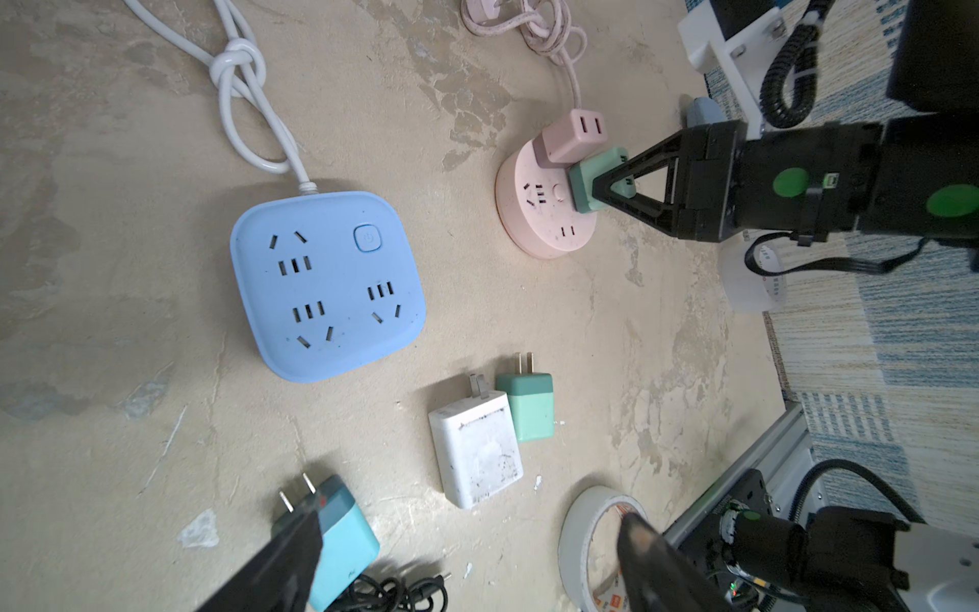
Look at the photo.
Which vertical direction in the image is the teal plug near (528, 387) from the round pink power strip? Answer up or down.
down

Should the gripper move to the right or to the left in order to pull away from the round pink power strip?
left

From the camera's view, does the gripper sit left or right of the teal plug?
left

